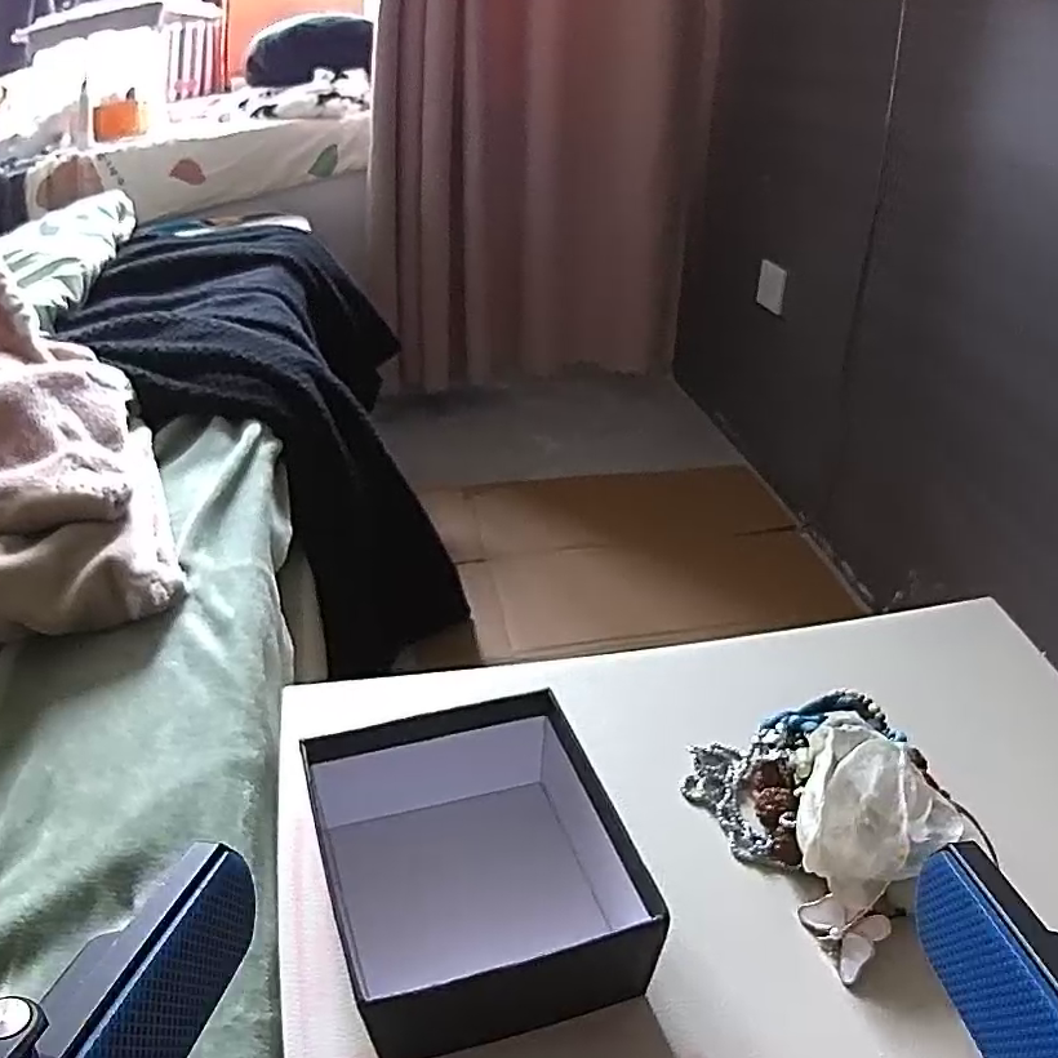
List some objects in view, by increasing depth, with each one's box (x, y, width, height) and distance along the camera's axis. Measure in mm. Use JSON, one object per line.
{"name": "black cloth", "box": [57, 226, 411, 451], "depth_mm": 770}
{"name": "flattened cardboard", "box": [413, 467, 448, 200], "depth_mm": 1245}
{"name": "black cloth", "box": [245, 13, 129, 75], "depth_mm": 1328}

